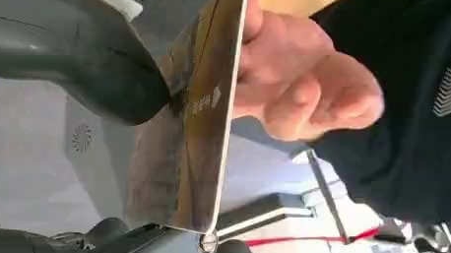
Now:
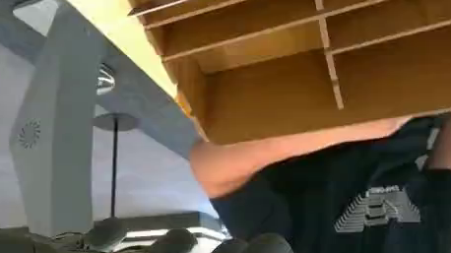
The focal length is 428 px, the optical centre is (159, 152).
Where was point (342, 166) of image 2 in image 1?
[424, 42]
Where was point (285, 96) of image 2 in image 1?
out of view
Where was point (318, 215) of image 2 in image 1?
[414, 102]
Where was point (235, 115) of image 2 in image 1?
out of view
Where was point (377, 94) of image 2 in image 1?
out of view
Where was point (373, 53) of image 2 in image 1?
out of view
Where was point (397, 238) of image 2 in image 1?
out of view
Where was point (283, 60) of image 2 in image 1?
out of view
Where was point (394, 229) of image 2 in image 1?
out of view
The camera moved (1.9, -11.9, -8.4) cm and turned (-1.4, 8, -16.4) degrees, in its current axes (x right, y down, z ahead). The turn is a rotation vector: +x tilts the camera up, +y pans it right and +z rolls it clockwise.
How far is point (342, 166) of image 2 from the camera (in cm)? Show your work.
Match in image 1: (424, 42)
Lens distortion: small
Corrected for the turn = (424, 42) rotated by (1.4, -8, 16.4) degrees = (369, 105)
Disparity in y = 105 - 166 = -61 px
Pixels from centre = 105 - 152 = -47 px
Depth = (focal length * move down - pixels from centre * move ahead) / disparity = (428 * (-11.9) - (-47) * (-8.4)) / (-61) = (-5093.2 - 394.8) / (-61) = -5488 / (-61) = 90.0 cm
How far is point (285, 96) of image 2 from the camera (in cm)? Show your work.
Match in image 1: out of view, so can't triangulate
Depth ~ 31.1 cm
